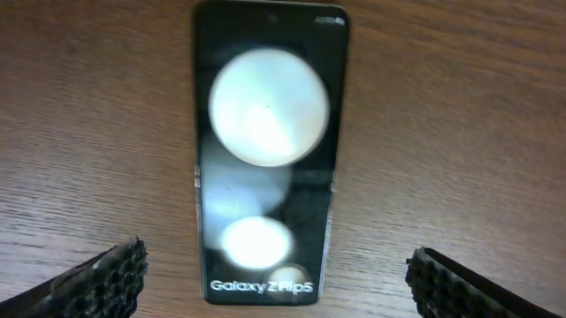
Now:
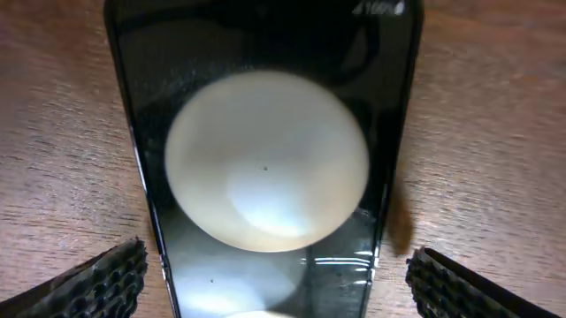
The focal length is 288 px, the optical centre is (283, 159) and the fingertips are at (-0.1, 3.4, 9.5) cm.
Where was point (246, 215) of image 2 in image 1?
[253, 137]
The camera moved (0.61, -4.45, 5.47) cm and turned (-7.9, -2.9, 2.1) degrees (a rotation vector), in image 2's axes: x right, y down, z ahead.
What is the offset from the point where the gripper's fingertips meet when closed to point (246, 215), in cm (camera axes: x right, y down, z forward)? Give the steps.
In image 1: (253, 137)
Lens distortion: small
Without the rotation = (253, 137) rotated by (7.9, 2.9, -2.1) degrees = (266, 97)
Disparity in y = 97 - 215 = -118 px
Pixels from centre = 97 - 159 = -62 px
Depth = (focal length × move down - pixels from centre × move ahead) / disparity = (288 × (-4.45) - (-62) × 5.47) / (-118) = (-1281.6 - (-339.14)) / (-118) = -942.46 / (-118) = 8.0 cm
Right of the camera = (x - centre x) × depth / focal length = (246 - 283) × 8.0 / 288 = -1.0 cm
Down from the camera = (y - centre y) × depth / focal length = (215 - 159) × 8.0 / 288 = 1.6 cm
From the fingertips = (right, down, depth) - fingertips = (-1.0, 1.6, 8.0) - (-0.1, 3.4, 9.5) = (-0.9, -1.8, -1.5) cm
Between the fingers? no
